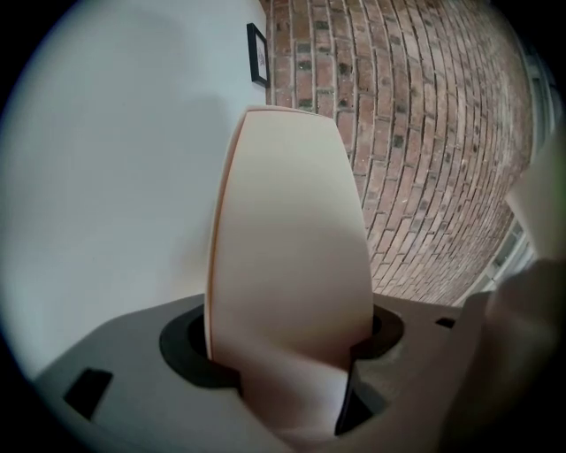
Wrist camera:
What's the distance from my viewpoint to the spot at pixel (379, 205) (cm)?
40.6 centimeters
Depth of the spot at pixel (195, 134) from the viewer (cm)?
12.3 centimeters
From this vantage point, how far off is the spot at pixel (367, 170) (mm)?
359 millimeters
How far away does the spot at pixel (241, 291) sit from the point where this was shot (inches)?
2.6 inches
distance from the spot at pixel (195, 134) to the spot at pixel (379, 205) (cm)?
52.0 centimeters
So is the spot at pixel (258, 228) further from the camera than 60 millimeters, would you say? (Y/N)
Y
